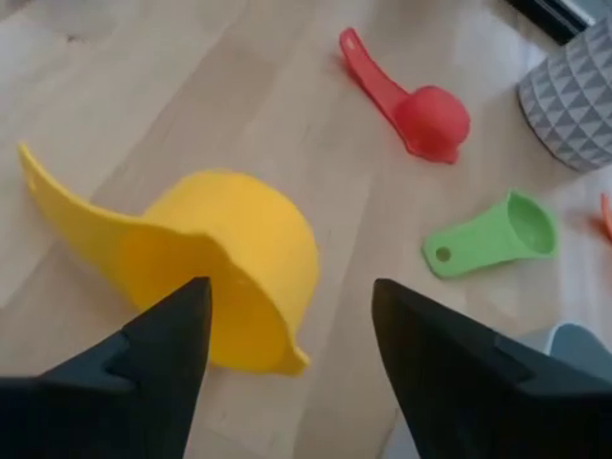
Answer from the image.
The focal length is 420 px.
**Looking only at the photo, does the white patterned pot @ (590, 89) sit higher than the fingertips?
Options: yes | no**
yes

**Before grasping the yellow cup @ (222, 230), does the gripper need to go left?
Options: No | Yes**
Yes

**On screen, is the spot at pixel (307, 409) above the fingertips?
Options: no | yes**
no

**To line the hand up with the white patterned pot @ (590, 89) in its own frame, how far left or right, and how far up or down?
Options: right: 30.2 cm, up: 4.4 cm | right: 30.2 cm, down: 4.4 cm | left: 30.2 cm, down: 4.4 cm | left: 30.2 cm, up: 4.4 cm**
right: 30.2 cm, up: 4.4 cm

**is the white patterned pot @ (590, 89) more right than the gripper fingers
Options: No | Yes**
Yes

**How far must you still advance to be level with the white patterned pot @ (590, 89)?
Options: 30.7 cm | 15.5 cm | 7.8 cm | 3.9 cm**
30.7 cm

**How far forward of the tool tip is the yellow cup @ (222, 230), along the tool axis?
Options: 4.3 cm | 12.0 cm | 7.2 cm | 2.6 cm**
2.6 cm

